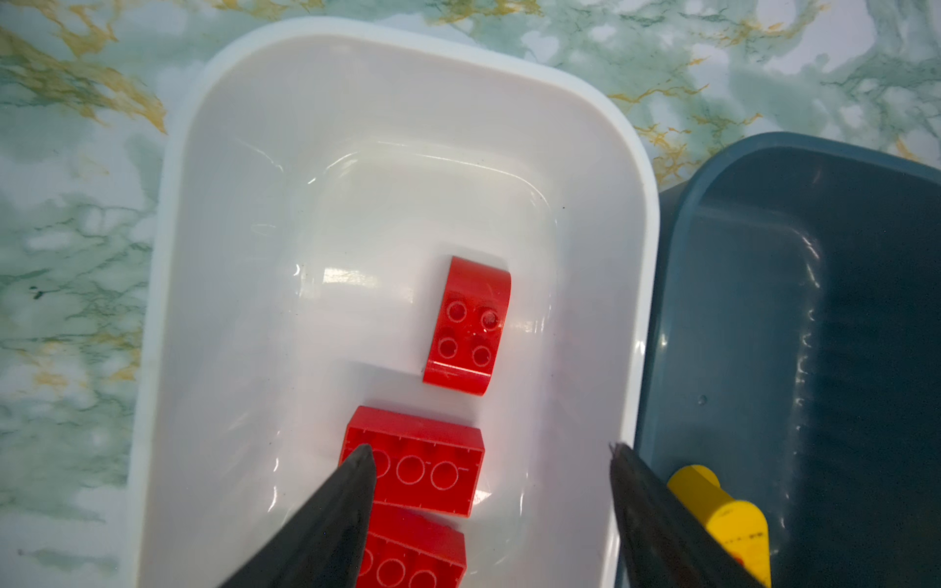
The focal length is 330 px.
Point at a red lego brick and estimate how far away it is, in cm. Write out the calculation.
Location: (429, 454)
Opposite edges: (342, 449), (478, 475)
Apparent size = sqrt((478 - 342)^2 + (475 - 449)^2) = 138 px
Real size: about 6.4 cm
Distance = focal length * real size / apparent size = 330 * 6.4 / 138 = 15.3 cm
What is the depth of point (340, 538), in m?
0.078
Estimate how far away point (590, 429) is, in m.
0.143
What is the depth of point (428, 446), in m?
0.156
